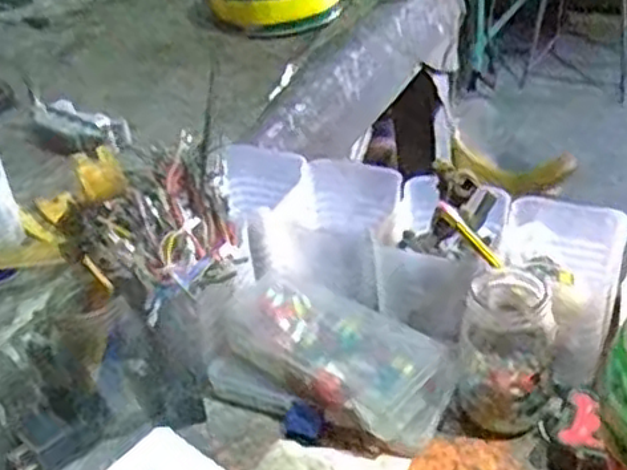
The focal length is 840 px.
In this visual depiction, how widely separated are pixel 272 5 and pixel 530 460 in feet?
2.091

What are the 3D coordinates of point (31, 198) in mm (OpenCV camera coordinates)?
(-244, -32, 739)

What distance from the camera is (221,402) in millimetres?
621

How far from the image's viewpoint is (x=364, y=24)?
1.036 metres

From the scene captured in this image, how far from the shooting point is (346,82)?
960 mm

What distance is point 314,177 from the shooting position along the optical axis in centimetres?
71.3

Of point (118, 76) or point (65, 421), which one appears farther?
point (118, 76)

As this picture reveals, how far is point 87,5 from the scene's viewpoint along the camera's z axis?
109.3cm

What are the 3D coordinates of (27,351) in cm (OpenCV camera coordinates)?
(-19.7, 8.0, 58.8)

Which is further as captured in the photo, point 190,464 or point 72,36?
point 72,36

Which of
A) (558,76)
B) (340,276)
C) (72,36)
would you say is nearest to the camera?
(340,276)

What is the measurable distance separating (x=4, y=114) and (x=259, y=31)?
0.303 meters

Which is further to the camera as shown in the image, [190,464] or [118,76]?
[118,76]

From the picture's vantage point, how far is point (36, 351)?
58.9 centimetres

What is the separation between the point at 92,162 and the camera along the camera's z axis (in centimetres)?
58.2

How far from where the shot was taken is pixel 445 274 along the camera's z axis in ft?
1.892

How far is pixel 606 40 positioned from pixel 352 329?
63.56 inches

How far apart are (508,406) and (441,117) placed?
0.776 metres

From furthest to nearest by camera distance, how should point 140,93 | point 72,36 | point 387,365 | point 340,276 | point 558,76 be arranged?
point 558,76, point 72,36, point 140,93, point 340,276, point 387,365

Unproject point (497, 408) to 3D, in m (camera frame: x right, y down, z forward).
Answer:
(0.122, 0.115, 0.551)

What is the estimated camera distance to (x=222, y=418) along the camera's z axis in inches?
24.00

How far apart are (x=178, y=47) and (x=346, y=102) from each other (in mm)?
204

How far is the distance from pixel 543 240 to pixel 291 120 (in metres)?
0.333
